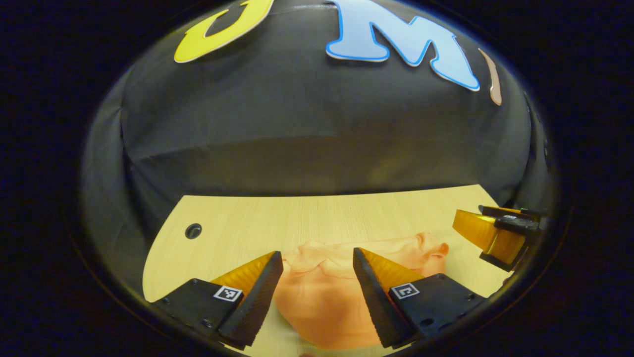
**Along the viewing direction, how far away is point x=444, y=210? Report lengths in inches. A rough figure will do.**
13 in

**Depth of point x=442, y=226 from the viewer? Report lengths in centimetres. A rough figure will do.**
29 cm

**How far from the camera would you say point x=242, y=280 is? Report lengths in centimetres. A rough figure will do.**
8 cm

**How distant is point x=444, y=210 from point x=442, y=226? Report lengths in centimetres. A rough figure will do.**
8 cm

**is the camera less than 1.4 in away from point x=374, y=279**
No

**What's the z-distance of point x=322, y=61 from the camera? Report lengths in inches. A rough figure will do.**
8 in

